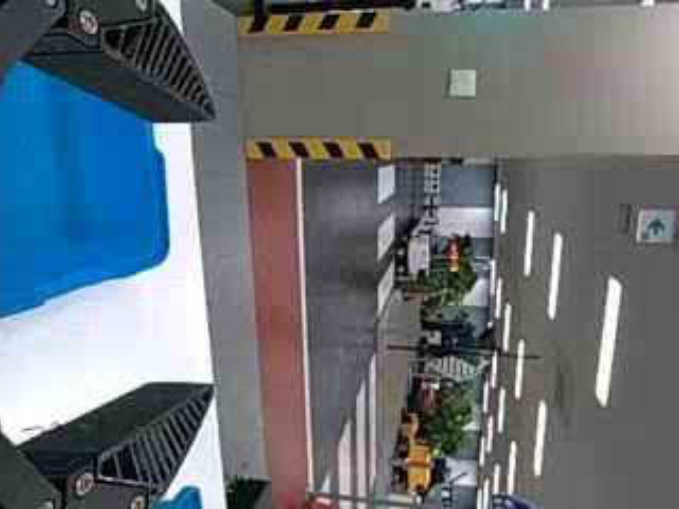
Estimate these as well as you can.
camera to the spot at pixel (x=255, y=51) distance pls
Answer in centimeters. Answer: 244 cm
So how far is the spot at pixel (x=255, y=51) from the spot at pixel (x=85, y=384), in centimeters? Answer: 227 cm
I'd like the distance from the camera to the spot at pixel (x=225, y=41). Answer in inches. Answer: 92 in
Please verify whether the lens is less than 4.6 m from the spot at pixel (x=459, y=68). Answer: yes
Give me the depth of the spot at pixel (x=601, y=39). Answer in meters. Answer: 2.03 m
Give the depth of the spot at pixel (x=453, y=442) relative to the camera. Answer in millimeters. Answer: 11131 mm
